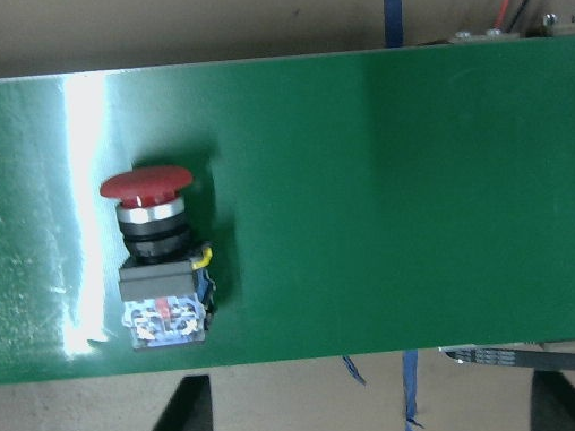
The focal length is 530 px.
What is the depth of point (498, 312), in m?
0.27
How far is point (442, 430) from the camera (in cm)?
36.3
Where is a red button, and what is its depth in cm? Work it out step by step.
Pixel: (152, 186)
Edges: (100, 193), (192, 181)
Size in pixels = √((192 − 100)² + (193 − 181)²) = 93 px
True size ≈ 3.9 cm
Depth = focal length × true size ÷ size in pixels = 530 × 3.9 ÷ 93 = 22.2 cm
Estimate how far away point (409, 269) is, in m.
0.26
